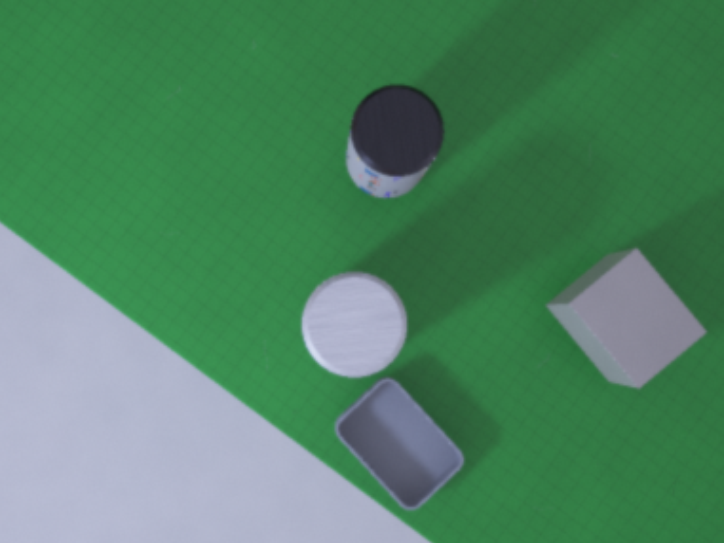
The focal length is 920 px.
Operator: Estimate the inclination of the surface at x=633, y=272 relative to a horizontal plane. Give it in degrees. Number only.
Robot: 0
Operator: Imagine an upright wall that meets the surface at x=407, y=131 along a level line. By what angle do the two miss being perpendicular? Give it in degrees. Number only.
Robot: 0
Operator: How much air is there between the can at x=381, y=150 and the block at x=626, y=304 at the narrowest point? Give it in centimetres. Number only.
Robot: 14.5
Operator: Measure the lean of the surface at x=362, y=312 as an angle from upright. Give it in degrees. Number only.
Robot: 90
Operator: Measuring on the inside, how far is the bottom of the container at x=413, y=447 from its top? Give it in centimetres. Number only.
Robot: 2.1
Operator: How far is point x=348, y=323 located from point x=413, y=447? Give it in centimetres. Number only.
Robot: 15.7
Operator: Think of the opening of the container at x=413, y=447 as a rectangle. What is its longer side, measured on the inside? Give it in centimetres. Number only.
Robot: 8.8
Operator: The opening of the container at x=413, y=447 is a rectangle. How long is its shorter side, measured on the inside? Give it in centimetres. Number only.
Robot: 5.9
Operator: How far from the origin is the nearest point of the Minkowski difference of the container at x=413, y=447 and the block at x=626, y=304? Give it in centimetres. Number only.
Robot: 13.1
